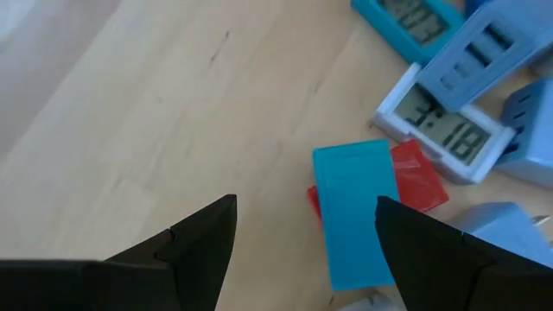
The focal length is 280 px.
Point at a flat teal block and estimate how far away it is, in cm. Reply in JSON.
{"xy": [354, 212], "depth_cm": 12.1}
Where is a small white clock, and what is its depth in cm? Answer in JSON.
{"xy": [441, 130], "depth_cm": 14.4}
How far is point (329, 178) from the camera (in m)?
0.12
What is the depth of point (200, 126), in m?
0.16
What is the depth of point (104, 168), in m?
0.16
